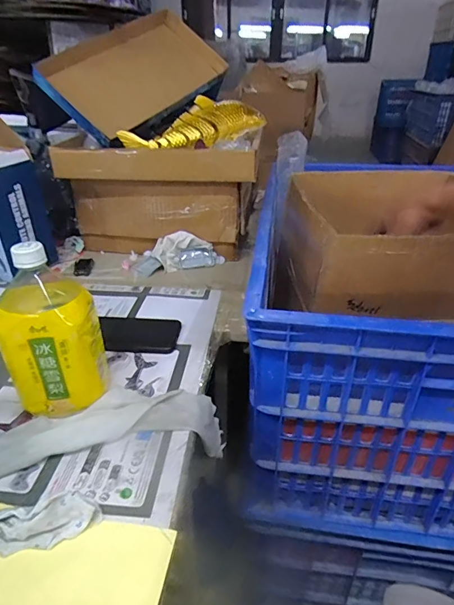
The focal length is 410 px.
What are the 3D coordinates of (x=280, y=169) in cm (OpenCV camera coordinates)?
(13.2, -33.1, 101.4)

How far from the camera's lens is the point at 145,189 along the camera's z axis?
805 mm

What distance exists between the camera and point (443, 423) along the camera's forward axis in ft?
1.841

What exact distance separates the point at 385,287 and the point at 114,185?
0.542 m

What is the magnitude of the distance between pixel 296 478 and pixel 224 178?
53.2 cm

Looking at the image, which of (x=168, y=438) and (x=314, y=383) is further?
(x=314, y=383)

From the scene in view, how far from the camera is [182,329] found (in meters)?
0.634

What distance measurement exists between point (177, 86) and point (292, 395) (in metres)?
0.733

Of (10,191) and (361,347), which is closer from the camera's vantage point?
(361,347)

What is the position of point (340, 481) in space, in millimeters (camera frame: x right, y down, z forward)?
(186, 294, 670)

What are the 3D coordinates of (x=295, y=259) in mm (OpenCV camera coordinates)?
(122, -78, 728)

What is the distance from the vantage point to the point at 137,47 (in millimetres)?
869

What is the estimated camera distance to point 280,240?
832 mm

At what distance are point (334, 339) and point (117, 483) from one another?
0.970 ft

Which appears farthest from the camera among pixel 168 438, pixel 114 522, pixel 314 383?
pixel 314 383

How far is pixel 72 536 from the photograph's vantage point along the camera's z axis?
35.6 cm

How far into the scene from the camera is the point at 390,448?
23.73 inches

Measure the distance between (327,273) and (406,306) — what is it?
0.136 metres

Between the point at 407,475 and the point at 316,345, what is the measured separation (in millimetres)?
293

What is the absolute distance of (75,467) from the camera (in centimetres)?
42.1

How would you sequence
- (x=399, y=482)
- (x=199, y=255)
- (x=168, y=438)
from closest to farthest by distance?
1. (x=168, y=438)
2. (x=399, y=482)
3. (x=199, y=255)

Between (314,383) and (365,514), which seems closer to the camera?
(314,383)

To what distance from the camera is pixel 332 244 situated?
1.713 feet
